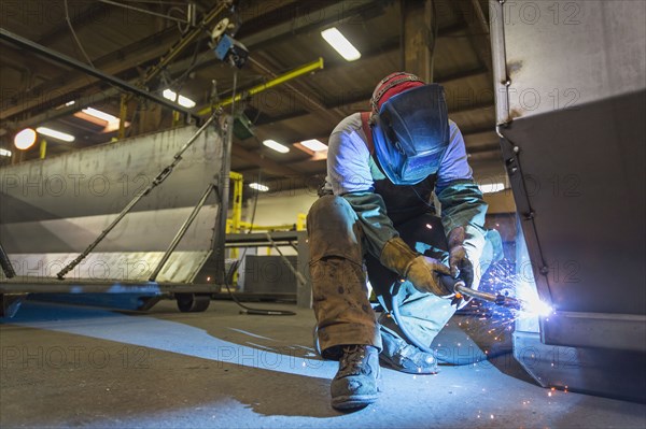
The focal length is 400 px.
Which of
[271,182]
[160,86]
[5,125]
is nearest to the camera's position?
[160,86]

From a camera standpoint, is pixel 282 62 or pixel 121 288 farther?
pixel 282 62

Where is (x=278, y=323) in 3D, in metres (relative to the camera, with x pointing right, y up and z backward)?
(-0.26, -0.64, -2.33)

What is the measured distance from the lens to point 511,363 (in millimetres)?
1271

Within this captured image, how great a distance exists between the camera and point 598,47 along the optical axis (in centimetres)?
76

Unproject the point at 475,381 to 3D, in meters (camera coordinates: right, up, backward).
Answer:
(0.41, -0.45, -1.06)

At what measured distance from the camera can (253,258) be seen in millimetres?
5000

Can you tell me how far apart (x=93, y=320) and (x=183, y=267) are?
70 centimetres

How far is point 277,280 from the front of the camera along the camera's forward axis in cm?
461

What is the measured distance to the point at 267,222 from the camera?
12.9 meters

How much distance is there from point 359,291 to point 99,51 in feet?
20.3

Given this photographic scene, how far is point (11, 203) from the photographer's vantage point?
13.3 ft

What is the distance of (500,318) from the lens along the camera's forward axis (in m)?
2.11

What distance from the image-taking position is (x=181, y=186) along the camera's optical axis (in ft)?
10.0

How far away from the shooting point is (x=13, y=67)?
6047mm

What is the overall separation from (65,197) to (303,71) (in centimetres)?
281

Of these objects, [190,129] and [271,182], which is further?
[271,182]

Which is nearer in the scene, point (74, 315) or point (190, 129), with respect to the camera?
point (74, 315)

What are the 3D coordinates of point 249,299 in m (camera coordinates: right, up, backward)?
(-0.82, -0.95, -4.42)

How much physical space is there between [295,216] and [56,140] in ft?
20.9

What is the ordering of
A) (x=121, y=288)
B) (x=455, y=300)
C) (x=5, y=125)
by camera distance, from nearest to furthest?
(x=455, y=300) → (x=121, y=288) → (x=5, y=125)

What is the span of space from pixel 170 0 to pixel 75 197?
99.0 inches

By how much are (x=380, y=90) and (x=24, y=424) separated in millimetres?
1122
